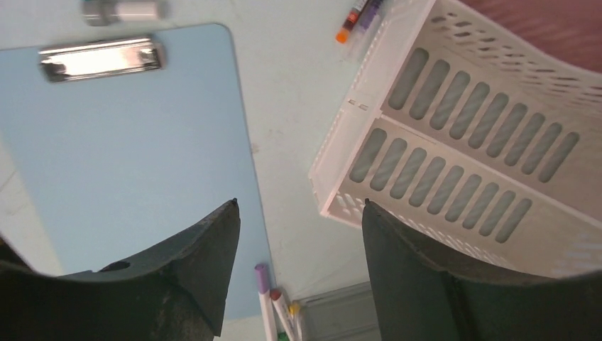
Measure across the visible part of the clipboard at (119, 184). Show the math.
Real size ≈ 21.8 cm
Endpoints: (30, 196), (253, 167)
Size in the image = √((253 − 30)² + (196 − 167)²) = 225 px
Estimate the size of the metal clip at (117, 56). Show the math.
Real size ≈ 10.3 cm
Endpoints: (40, 66), (163, 51)
Size in the image = √((163 − 40)² + (66 − 51)²) = 124 px
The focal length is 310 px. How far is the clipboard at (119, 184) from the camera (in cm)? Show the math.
Distance from the camera = focal length × real size ÷ size in the image = 310 × 21.8 ÷ 225 = 30.0 cm
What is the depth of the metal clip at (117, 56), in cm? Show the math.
Distance from the camera = focal length × real size ÷ size in the image = 310 × 10.3 ÷ 124 = 25.8 cm
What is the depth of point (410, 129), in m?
0.274
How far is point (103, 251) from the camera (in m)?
0.318
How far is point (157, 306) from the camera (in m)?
0.064
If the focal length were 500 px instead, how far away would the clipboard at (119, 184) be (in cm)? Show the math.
Distance from the camera = focal length × real size ÷ size in the image = 500 × 21.8 ÷ 225 = 48.4 cm
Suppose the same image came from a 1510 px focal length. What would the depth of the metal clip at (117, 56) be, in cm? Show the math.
Distance from the camera = focal length × real size ÷ size in the image = 1510 × 10.3 ÷ 124 = 125.4 cm
